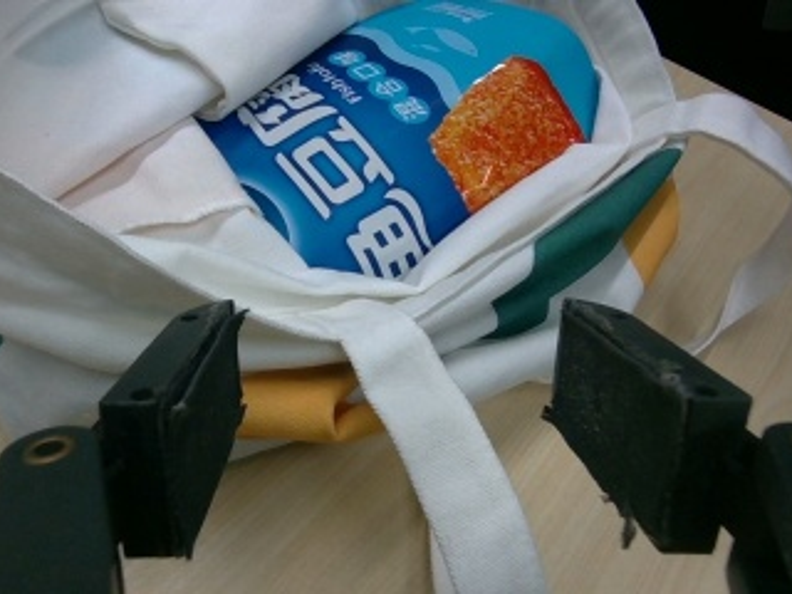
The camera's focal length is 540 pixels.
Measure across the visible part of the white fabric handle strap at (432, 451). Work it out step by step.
Real size: about 2.3 cm
Edges: (403, 464), (483, 431)
Size in pixels = sqrt((483 - 403)^2 + (464 - 431)^2) = 87 px
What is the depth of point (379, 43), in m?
0.259
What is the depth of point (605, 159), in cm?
22.8
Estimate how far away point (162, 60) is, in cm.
20.4
